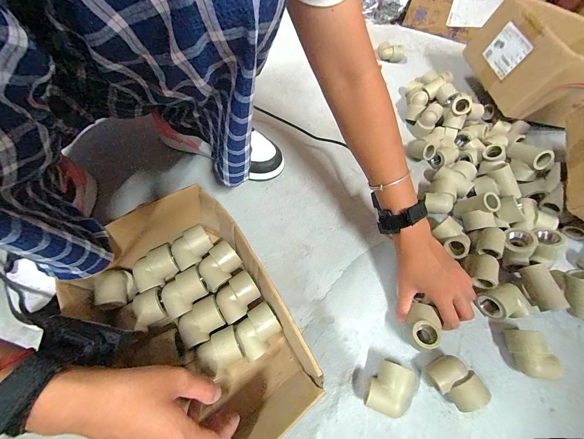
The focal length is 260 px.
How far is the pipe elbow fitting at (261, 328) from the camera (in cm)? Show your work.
Edges: (239, 347), (277, 319)
Real size ≈ 6.2 cm
Size in the image = √((277 - 239)² + (347 - 319)²) = 47 px
Distance = focal length · real size / size in the image = 260 · 6.2 / 47 = 34.3 cm
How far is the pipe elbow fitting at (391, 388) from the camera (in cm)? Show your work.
Edges: (401, 365), (381, 413)
Real size ≈ 6.6 cm
Size in the image = √((401 - 381)² + (413 - 365)²) = 52 px
Distance = focal length · real size / size in the image = 260 · 6.6 / 52 = 33.0 cm
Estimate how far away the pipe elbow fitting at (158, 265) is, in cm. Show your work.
Edges: (133, 276), (174, 260)
Real size ≈ 6.3 cm
Size in the image = √((174 - 133)² + (276 - 260)²) = 44 px
Distance = focal length · real size / size in the image = 260 · 6.3 / 44 = 37.2 cm
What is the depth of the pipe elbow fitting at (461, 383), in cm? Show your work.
Edges: (434, 359), (483, 408)
Real size ≈ 9.0 cm
Size in the image = √((483 - 434)² + (408 - 359)²) = 69 px
Distance = focal length · real size / size in the image = 260 · 9.0 / 69 = 33.9 cm
